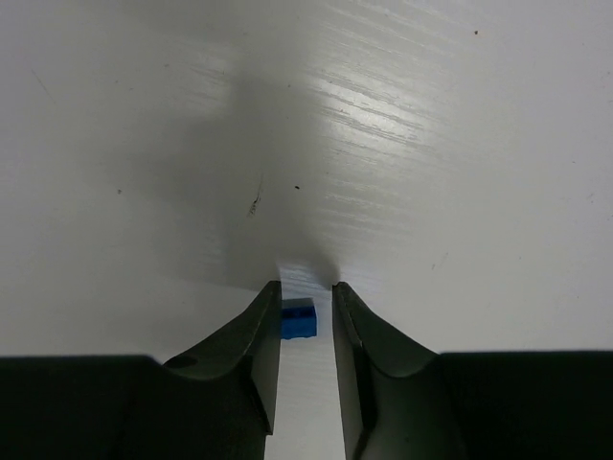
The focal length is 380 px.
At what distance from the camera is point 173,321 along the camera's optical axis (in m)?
0.152

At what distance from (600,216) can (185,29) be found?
17.2 centimetres

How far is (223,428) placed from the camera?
0.187 feet

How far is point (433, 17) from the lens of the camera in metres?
0.115

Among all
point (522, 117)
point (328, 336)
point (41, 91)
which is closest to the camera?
point (41, 91)

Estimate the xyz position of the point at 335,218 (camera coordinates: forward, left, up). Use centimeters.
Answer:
(14.1, -0.8, 0.6)

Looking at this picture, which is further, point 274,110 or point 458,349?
point 458,349

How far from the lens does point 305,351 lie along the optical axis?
0.167 m

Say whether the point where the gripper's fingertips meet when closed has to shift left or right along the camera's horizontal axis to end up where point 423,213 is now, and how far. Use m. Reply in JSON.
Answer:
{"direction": "right", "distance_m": 0.045}

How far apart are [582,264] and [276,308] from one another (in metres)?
0.138

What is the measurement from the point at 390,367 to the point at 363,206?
8.1 cm

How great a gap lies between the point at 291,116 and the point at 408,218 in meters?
0.058

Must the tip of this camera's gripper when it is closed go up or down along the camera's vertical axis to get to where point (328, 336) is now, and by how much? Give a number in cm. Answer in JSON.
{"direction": "down", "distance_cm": 2.3}

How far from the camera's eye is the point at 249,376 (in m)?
0.075

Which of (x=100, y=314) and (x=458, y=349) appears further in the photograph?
(x=458, y=349)

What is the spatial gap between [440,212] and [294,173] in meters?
0.058

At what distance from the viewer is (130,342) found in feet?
0.503

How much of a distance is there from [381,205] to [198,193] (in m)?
0.066

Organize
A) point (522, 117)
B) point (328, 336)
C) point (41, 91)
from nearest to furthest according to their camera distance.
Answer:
point (41, 91) < point (522, 117) < point (328, 336)

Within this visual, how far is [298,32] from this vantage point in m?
0.112

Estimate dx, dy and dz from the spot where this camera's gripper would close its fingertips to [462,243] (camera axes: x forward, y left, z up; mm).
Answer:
(4, -63, 18)

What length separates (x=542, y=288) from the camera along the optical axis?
16.9cm

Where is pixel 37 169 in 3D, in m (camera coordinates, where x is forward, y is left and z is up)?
(0.120, 0.089, 0.021)

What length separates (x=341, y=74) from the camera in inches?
4.69

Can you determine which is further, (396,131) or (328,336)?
(328,336)

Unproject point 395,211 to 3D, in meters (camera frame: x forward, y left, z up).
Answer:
(0.143, -0.031, 0.009)

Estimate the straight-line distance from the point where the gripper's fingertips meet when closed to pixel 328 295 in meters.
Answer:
0.011
